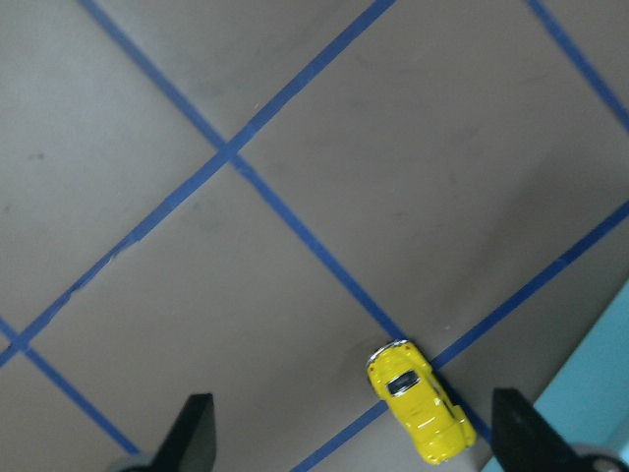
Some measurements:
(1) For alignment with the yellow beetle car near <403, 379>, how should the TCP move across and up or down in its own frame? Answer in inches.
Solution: Right: 2.1 in, then down: 2.9 in
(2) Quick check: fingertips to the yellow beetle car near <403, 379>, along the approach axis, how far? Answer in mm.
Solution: About 190 mm
